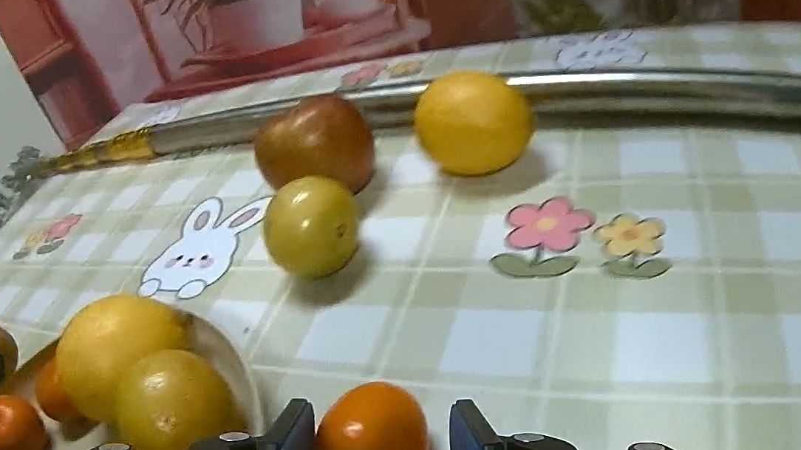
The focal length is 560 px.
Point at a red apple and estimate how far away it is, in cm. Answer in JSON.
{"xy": [324, 139], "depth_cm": 28.0}
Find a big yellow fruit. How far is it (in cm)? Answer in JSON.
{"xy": [114, 332], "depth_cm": 20.3}
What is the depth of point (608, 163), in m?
0.267
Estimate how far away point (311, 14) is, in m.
0.661
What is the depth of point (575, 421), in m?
0.175
